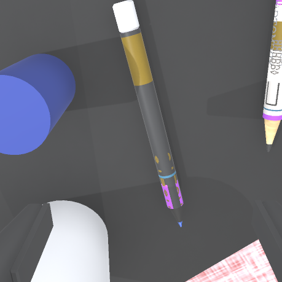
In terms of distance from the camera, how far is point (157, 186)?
207 millimetres

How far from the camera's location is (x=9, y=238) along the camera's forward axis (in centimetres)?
8.7

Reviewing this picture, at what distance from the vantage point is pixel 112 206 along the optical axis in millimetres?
213

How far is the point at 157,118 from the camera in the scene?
17.9cm

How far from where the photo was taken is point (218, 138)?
0.637ft

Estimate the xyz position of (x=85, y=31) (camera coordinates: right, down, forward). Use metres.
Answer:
(-0.029, -0.057, 0.170)

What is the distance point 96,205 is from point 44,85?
0.10m

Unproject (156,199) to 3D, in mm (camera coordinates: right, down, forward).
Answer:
(10, 38, 211)

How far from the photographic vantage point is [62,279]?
0.476 feet

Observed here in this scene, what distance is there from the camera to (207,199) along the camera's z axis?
211 mm

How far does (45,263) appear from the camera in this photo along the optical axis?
0.496 feet
